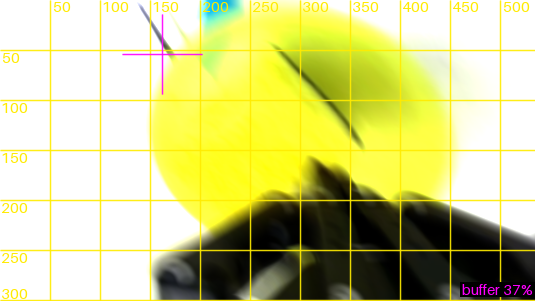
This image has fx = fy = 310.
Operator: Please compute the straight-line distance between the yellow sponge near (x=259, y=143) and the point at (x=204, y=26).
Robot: 7.0 cm
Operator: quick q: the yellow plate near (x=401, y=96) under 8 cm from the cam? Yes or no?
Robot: no
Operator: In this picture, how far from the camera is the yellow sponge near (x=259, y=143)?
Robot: 16.5 cm
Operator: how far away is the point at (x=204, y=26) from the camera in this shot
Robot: 16.7 cm
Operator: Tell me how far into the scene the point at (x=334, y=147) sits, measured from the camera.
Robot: 15.3 cm
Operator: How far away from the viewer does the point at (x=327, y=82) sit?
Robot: 17.4 cm
